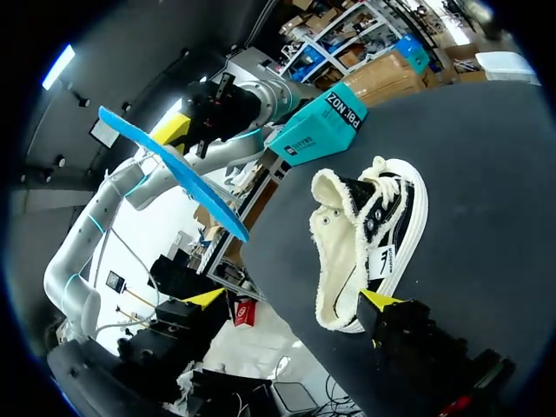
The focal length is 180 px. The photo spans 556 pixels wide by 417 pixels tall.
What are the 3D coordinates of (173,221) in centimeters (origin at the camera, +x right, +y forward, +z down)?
(-208.8, 279.0, -0.2)

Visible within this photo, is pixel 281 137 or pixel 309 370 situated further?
pixel 309 370

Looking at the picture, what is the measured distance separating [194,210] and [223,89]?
322.3 centimetres

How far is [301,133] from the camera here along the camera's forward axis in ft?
1.714

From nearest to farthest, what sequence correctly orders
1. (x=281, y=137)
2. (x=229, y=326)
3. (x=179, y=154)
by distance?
(x=179, y=154), (x=281, y=137), (x=229, y=326)

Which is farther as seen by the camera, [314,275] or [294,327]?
[314,275]

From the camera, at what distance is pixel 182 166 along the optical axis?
0.115 m

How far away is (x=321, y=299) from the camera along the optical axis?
21.1cm

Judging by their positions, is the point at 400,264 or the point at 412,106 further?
the point at 412,106

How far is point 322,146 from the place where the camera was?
53.0 cm

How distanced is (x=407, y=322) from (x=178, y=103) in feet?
11.981

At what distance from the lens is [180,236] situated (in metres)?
2.842

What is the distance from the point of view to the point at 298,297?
0.318 metres

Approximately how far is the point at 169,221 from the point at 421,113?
3.491m

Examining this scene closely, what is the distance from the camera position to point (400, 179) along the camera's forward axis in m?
0.202

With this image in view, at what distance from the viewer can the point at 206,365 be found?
5.942 feet

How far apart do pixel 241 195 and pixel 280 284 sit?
121.5 centimetres

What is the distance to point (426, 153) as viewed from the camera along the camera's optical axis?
244 mm

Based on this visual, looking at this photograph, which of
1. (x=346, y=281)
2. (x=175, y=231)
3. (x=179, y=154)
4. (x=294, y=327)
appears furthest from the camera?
(x=175, y=231)

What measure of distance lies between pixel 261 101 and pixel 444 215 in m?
0.325

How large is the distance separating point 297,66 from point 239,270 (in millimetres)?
3543

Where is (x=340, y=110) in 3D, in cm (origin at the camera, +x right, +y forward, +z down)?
(15.3, 46.0, -33.4)

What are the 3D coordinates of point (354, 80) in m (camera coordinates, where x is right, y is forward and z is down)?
(0.340, 0.697, -0.742)
